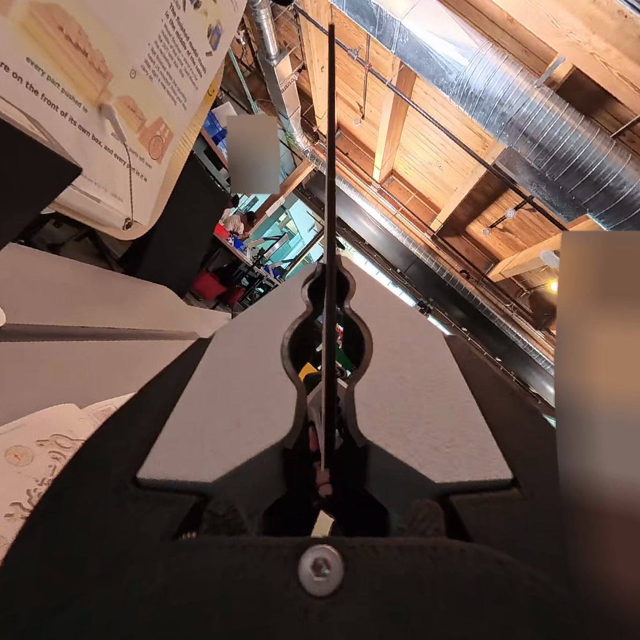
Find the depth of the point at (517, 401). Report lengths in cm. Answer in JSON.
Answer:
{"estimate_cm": 7.8}
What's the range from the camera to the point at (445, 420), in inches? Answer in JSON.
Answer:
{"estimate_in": 2.9}
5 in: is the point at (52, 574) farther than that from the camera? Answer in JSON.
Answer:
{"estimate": false}
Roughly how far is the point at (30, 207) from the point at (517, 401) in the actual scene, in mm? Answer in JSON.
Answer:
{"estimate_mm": 214}
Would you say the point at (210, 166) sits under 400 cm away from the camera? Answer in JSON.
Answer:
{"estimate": true}
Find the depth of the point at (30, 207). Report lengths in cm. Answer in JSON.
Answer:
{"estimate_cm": 18.4}
